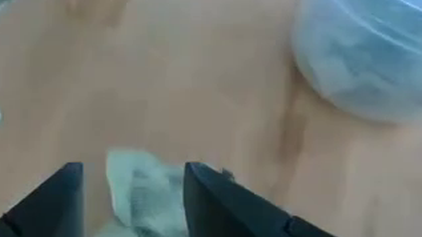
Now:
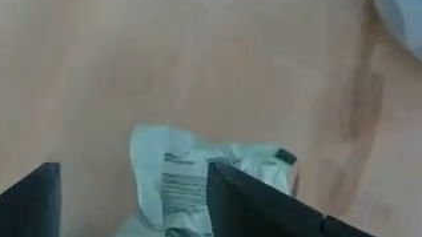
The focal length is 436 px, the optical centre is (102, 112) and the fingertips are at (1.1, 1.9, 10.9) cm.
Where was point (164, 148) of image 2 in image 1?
[133, 167]
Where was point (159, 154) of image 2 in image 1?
[129, 172]
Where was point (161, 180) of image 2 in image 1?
[131, 191]
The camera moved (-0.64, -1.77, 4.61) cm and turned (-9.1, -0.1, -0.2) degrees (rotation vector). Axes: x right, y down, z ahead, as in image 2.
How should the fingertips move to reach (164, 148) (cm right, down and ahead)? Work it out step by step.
Match in image 1: (133, 167)
Lens distortion: small
Corrected for the turn = (133, 167) rotated by (9.1, 0.1, 0.2) degrees = (133, 98)
Parallax in y = 98 - 148 = -50 px
Pixels from centre = 98 - 112 = -14 px
Depth = (focal length * move down - pixels from centre * move ahead) / parallax = (436 * (-1.77) - (-14) * 4.61) / (-50) = (-771.72 - (-64.54)) / (-50) = -707.18 / (-50) = 14.1 cm
Right of the camera = (x - centre x) * depth / focal length = (164 - 102) * 14.1 / 436 = 2.0 cm
Down from the camera = (y - centre y) * depth / focal length = (148 - 112) * 14.1 / 436 = 1.2 cm
From the fingertips = (right, down, depth) - fingertips = (2.0, 1.2, 14.1) - (1.1, 1.9, 10.9) = (0.9, -0.7, 3.2) cm
Between the fingers? no
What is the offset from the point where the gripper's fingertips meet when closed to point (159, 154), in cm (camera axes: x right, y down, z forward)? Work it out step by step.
Match in image 1: (129, 172)
Lens distortion: small
Corrected for the turn = (129, 172) rotated by (9.1, 0.1, 0.2) degrees = (129, 102)
Parallax in y = 102 - 154 = -52 px
Pixels from centre = 102 - 112 = -10 px
Depth = (focal length * move down - pixels from centre * move ahead) / parallax = (436 * (-1.77) - (-10) * 4.61) / (-52) = (-771.72 - (-46.1)) / (-52) = -725.62 / (-52) = 14.0 cm
Right of the camera = (x - centre x) * depth / focal length = (159 - 102) * 14.0 / 436 = 1.8 cm
Down from the camera = (y - centre y) * depth / focal length = (154 - 112) * 14.0 / 436 = 1.3 cm
From the fingertips = (right, down, depth) - fingertips = (1.8, 1.3, 14.0) - (1.1, 1.9, 10.9) = (0.7, -0.6, 3.1) cm
Between the fingers? no
